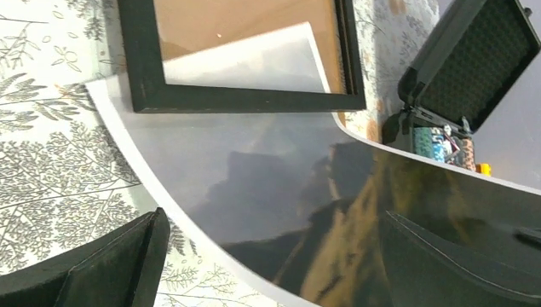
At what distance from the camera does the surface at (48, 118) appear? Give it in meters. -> 0.252 m
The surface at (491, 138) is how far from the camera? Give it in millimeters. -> 841 mm
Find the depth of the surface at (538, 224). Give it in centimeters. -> 34.5 cm
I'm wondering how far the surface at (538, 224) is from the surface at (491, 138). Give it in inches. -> 22.3 in
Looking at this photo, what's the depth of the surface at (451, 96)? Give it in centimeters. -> 65.4 cm
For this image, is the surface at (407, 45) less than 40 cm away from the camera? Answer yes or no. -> no
